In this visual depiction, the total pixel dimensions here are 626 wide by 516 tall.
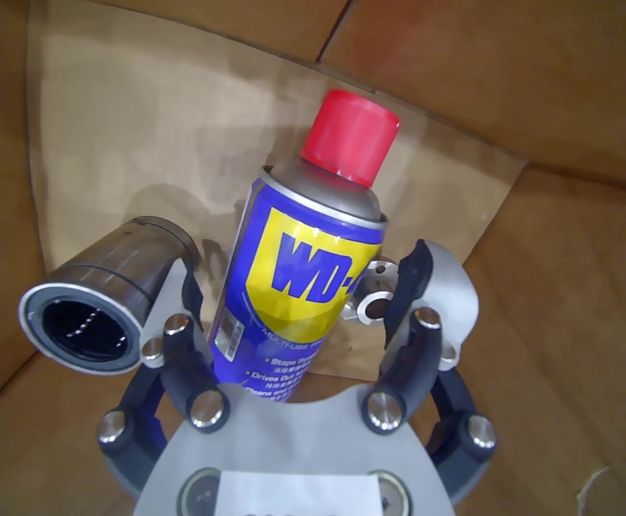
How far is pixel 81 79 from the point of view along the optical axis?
0.10 metres

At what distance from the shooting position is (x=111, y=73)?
104mm

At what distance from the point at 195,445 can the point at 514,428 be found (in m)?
0.15

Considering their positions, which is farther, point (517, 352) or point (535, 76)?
point (517, 352)

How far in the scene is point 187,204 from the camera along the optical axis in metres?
0.14

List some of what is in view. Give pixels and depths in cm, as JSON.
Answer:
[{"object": "spray can", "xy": [294, 235], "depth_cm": 8.4}, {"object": "small shiny flange", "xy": [374, 292], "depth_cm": 12.8}, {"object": "red cap", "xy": [349, 132], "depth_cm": 9.0}, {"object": "short steel tube", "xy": [99, 292], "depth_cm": 8.5}]

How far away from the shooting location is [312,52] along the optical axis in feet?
0.33

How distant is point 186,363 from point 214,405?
0.82 inches

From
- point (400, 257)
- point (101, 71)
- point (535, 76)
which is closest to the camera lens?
point (535, 76)

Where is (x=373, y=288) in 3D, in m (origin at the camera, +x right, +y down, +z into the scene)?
(0.040, 0.023, 0.131)

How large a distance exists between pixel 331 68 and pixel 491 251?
0.14 metres

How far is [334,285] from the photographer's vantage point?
9.5 cm

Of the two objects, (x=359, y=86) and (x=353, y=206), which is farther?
(x=359, y=86)

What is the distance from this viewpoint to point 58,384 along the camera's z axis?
0.13m

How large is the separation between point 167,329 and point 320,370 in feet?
0.54

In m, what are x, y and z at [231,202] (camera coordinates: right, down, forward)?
(-0.042, -0.027, 0.137)

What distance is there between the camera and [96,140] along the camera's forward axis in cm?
11.6

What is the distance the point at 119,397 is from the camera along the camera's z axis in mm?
141
